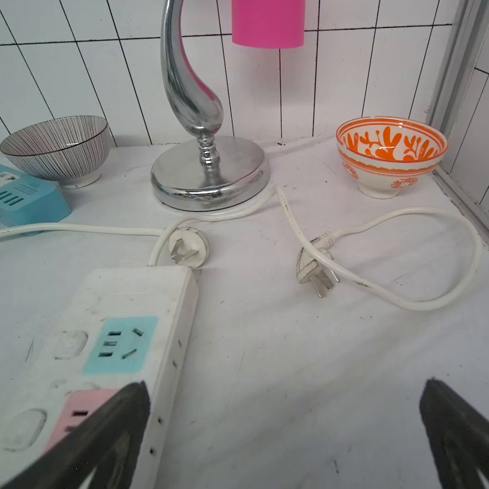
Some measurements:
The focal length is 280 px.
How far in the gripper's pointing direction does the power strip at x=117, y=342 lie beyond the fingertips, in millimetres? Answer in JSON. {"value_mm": 65}
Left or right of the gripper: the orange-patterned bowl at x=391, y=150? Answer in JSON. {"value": "right"}
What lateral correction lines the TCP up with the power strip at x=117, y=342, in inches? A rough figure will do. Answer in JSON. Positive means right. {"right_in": -4}
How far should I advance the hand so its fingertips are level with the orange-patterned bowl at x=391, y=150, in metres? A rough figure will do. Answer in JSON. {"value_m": 0.29}
